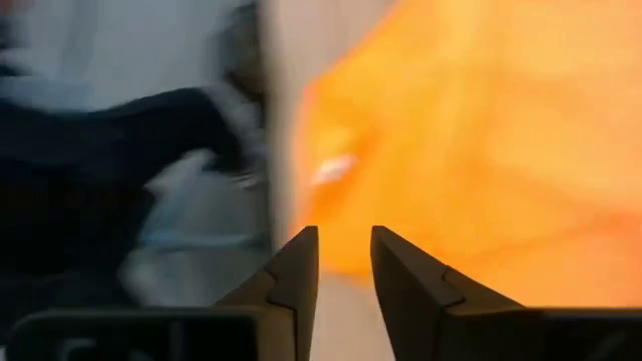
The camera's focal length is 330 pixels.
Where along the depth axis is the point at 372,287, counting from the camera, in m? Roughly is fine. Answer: 0.20 metres
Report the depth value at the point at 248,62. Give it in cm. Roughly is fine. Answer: 24 centimetres
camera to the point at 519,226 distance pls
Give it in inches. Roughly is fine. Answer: 7 inches
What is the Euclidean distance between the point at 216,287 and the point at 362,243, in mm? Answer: 114 millimetres
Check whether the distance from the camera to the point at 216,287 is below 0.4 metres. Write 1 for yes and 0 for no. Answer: 1
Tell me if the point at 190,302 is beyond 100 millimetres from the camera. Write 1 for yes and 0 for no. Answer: 1
